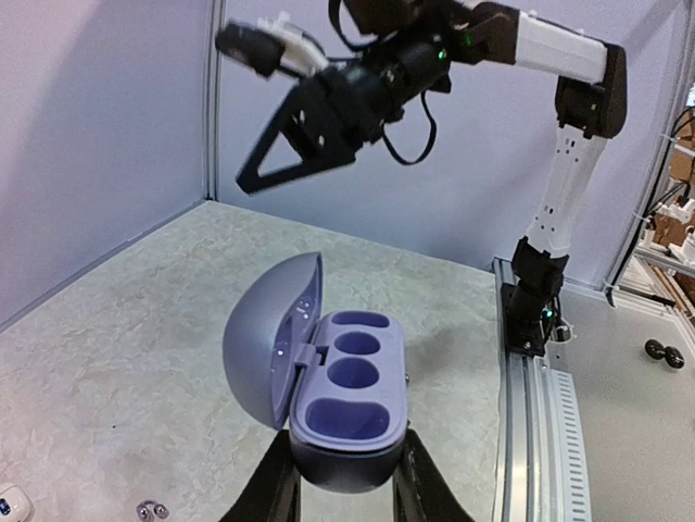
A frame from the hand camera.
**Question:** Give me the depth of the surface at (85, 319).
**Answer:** Roughly 466 millimetres from the viewpoint.

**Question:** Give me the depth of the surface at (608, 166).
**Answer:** Roughly 612 millimetres from the viewpoint.

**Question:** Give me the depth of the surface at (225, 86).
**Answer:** Roughly 813 millimetres from the viewpoint.

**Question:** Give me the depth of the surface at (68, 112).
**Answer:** Roughly 469 millimetres from the viewpoint.

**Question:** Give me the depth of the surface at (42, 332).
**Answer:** Roughly 419 millimetres from the viewpoint.

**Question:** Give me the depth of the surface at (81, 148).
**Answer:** Roughly 520 millimetres from the viewpoint.

